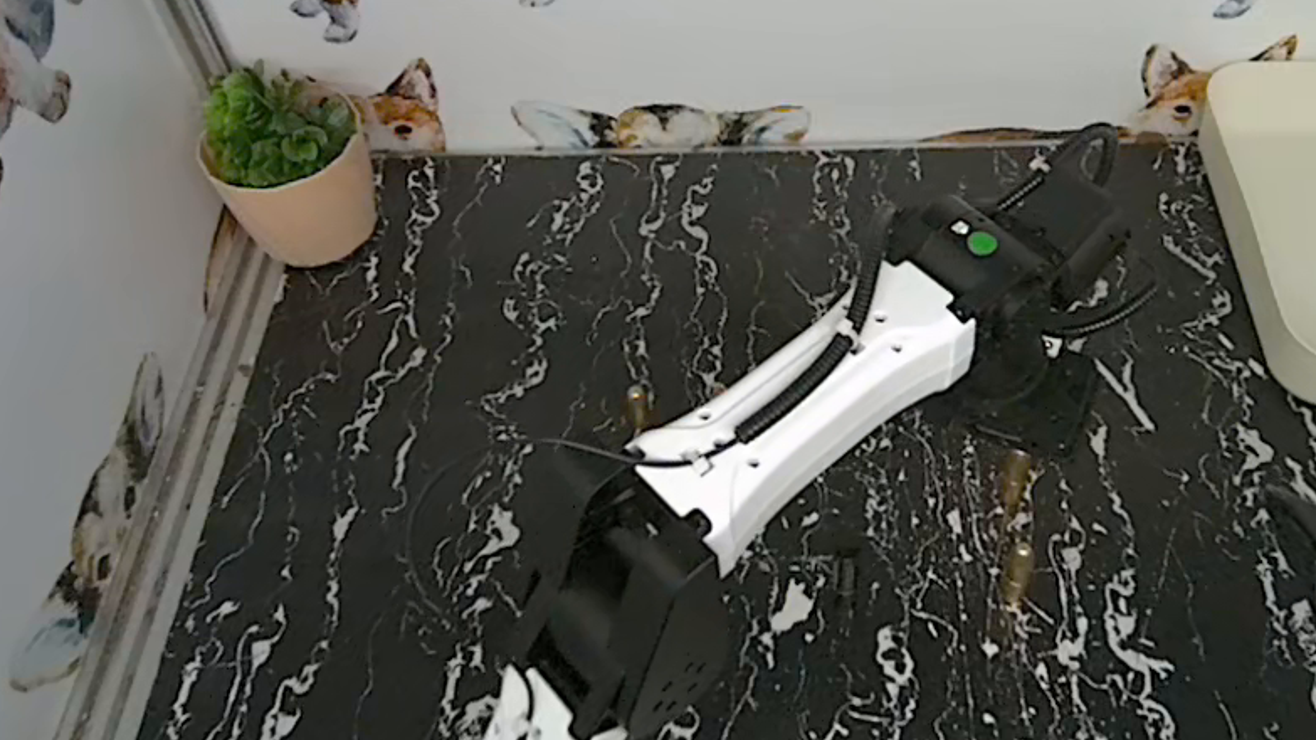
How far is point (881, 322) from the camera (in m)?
0.62
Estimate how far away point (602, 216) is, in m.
1.20
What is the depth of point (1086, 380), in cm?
78.9
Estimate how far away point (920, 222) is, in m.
0.66
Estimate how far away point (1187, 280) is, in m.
1.14
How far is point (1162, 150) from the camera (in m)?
1.25
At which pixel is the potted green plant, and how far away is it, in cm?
(288, 150), 105.5 cm
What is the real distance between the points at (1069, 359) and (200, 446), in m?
0.73
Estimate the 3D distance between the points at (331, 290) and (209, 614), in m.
0.31
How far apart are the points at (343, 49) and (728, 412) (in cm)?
76.3
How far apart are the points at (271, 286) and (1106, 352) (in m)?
0.76
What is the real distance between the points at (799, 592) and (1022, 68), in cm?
55.7
